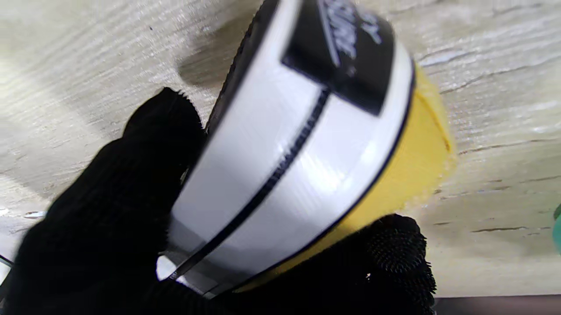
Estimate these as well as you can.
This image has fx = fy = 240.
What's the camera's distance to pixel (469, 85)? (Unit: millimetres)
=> around 88mm
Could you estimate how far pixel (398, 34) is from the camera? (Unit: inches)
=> around 3.0in
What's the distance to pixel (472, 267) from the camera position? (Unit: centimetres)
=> around 23.0cm
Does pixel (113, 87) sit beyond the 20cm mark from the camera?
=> no
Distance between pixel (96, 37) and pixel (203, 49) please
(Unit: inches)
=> around 1.6in
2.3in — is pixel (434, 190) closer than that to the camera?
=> no
